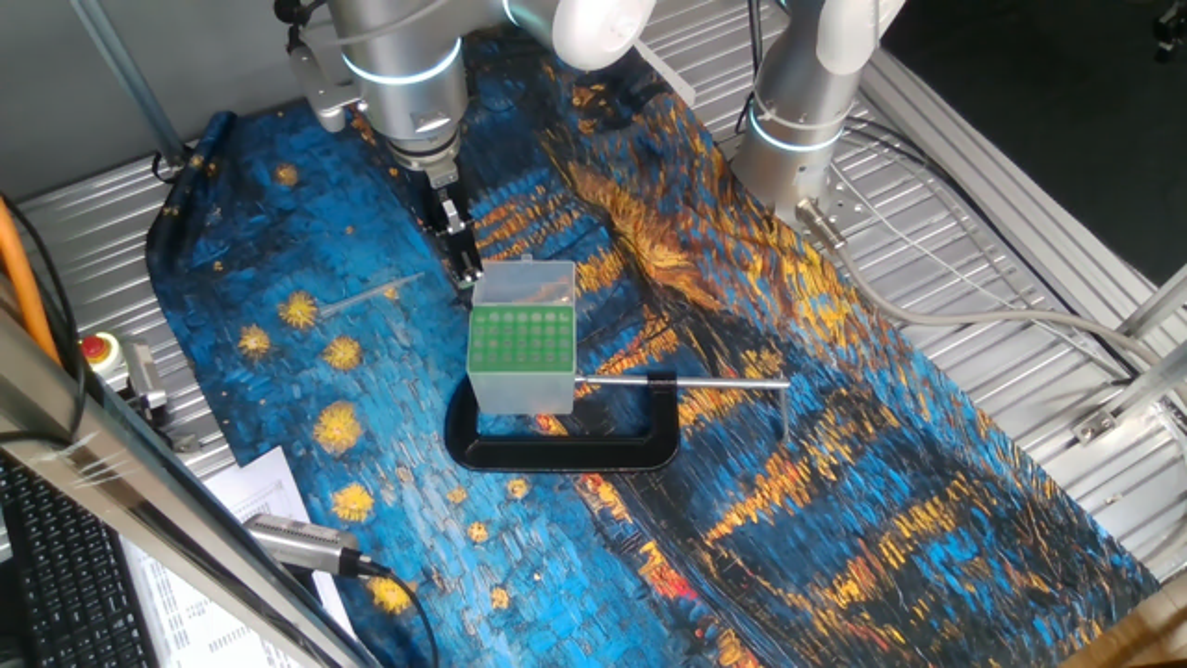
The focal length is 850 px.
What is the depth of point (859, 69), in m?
1.01
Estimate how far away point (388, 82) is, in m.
0.72
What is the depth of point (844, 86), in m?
1.02
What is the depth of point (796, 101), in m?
1.04
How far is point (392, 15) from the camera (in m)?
0.65
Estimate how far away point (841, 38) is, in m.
0.94
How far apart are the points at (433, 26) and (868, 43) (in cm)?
53.7
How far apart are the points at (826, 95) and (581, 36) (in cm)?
48.0
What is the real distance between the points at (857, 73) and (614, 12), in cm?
48.0
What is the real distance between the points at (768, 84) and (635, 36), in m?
0.42
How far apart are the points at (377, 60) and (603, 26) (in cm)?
18.5
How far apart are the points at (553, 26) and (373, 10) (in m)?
0.14
